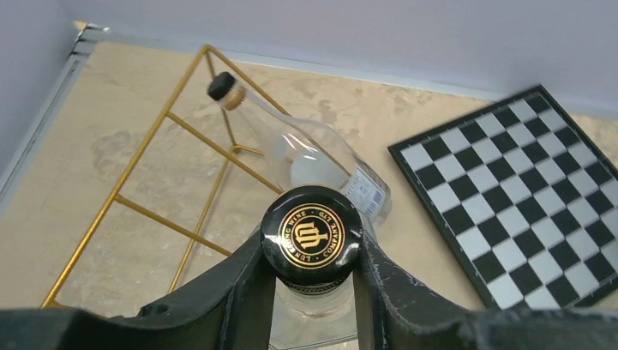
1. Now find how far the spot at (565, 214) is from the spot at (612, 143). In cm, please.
Around 19.8cm, point to point.
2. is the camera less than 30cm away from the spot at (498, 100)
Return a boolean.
False
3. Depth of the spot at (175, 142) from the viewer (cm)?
Somewhere near 55.7cm.
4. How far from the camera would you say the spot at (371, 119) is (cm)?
Estimated at 58.7cm.
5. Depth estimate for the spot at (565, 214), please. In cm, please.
Maybe 50.3cm.
